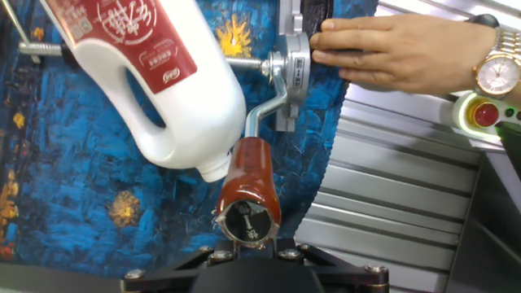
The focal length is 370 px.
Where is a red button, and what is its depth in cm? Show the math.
Location: (486, 114)
Opposite edges: (485, 104), (485, 126)
Size in pixels = 126 - 104 = 22 px
True size ≈ 2.6 cm
Depth = focal length * true size / size in pixels = 370 * 2.6 / 22 = 43.7 cm
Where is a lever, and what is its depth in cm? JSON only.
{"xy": [251, 172], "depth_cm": 19.9}
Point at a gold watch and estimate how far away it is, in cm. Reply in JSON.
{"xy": [496, 75], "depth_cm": 34.7}
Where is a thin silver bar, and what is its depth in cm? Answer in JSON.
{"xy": [251, 124], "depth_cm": 31.5}
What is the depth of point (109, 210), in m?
0.467
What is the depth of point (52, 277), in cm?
48.6
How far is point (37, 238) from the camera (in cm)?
46.6
